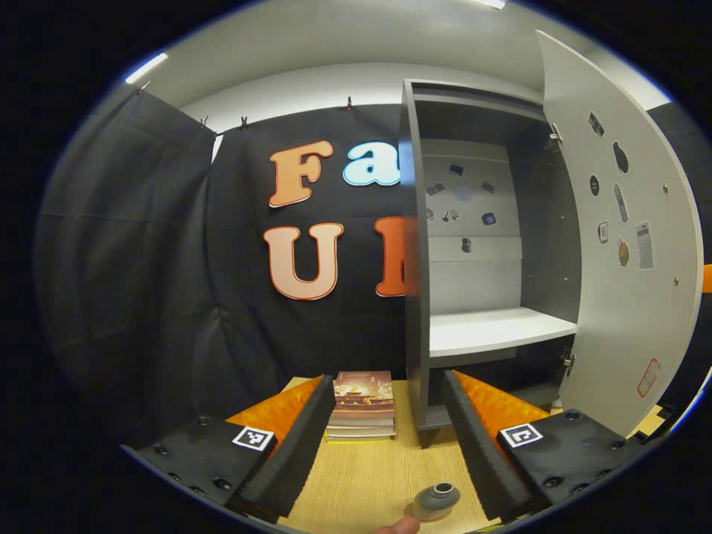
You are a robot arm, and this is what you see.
- How far is the point at (542,221) from where the picture was taken, in centimeters? Leave out the unit.
= 50.6
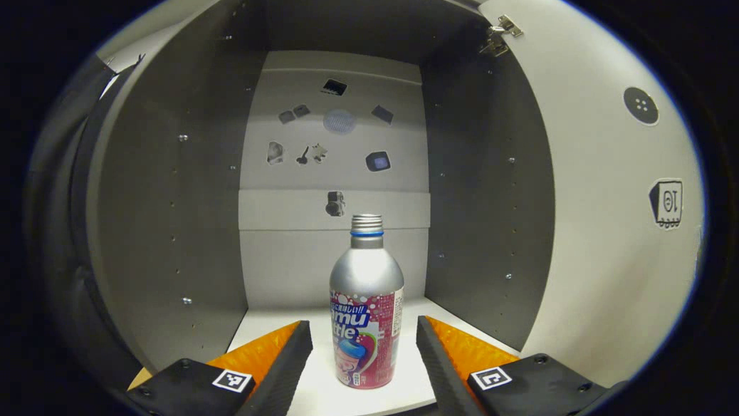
- How far is the silver bottle @ (367,302) from where the picture was taken, in centimeters? Leave out the unit.
= 16.3
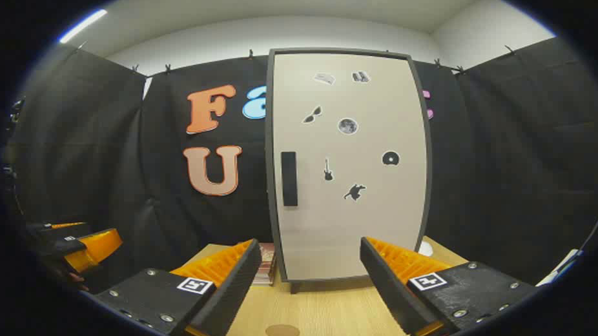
- How far is the point at (192,164) from where the picture was taken, in centimeters? Leave out the unit.
= 95.7
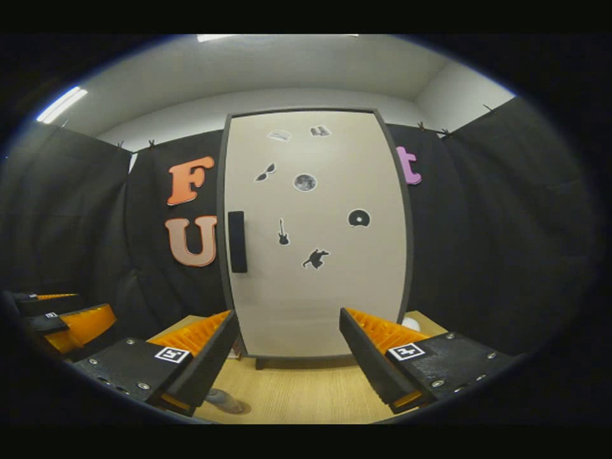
- How far is the cabinet @ (317,287) from where the picture was taken, in centimeters? Leave out the unit.
= 30.9
